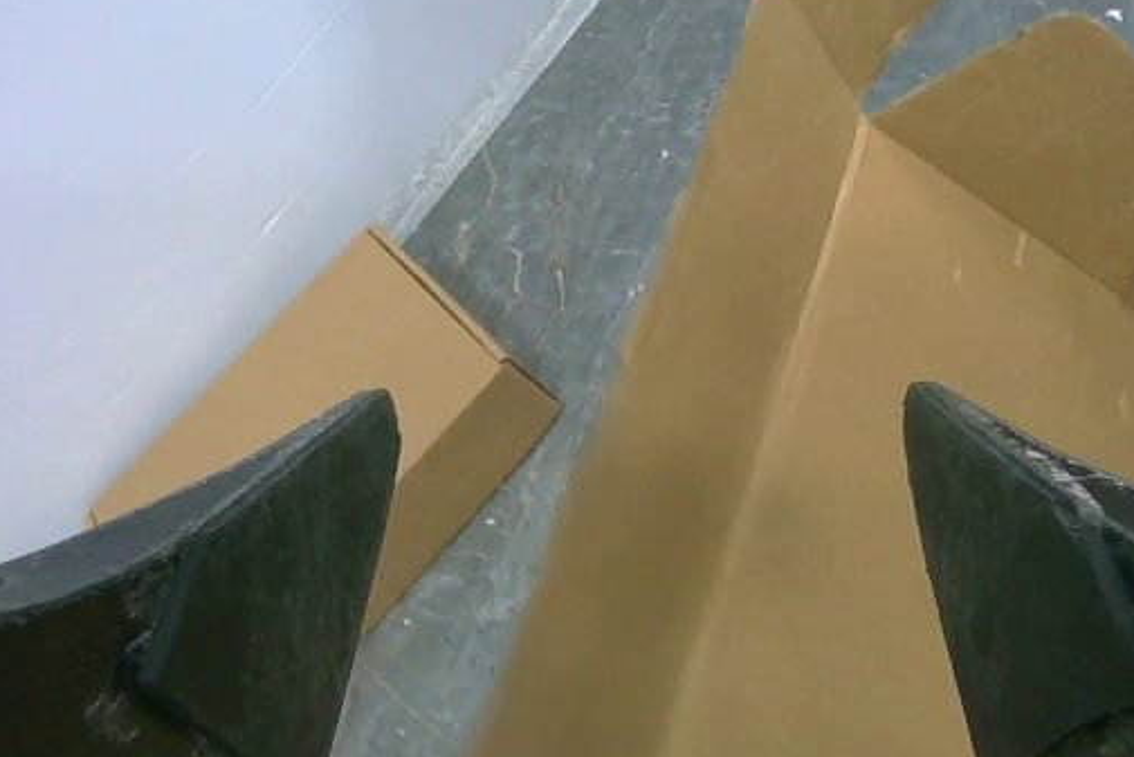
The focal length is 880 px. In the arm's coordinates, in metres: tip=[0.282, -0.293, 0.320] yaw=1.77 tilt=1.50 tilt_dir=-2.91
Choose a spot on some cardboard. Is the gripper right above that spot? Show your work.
Cardboard: at (730, 663)
Spot straight below the gripper: (776, 546)
Gap right in the image ≈ -0.014 m
Gap up in the image ≈ -0.025 m
Image right, in the arm's axes = (cos(yaw), sin(yaw)) = (cos(1.77), sin(1.77)) = (-0.198, 0.980)
Image up, in the arm's axes = (-sin(yaw), cos(yaw)) = (-0.980, -0.198)
Move = gap right × image right + gap up × image up = -0.014 × (-0.198, 0.980) + (-0.025) × (-0.980, -0.198) = (0.027, -0.009) m
Target = tip + move = (0.282, -0.293) + (0.027, -0.009) = (0.309, -0.302) m
Length of the move = √(0.027² + (-0.009)²) = 0.028 m
Lined up (within 0.02 m)? 0.028 ≥ 0.02, so no
